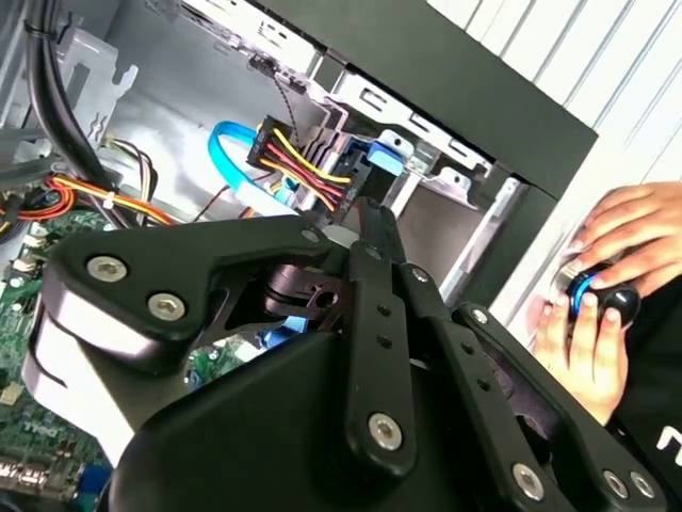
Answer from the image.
(1) Give me the direct distance from point x=47, y=68 to point x=432, y=213. I need it in cm. Round it. Leave out the unit.
Solution: 23
(2) For point x=658, y=160 and point x=47, y=68, whose distance to the camera is larger?
Solution: point x=658, y=160
(3) how far away is point x=178, y=445 from the camera in this shot
I need it in cm. Round it. Leave out the unit.
Solution: 6
(4) Give the depth of point x=510, y=453 relative to the camera. I need it in cm. Round it. Leave out the unit.
Solution: 7
(5) Could you figure out which of point x=161, y=203 and point x=621, y=170 is farther away?
Solution: point x=621, y=170
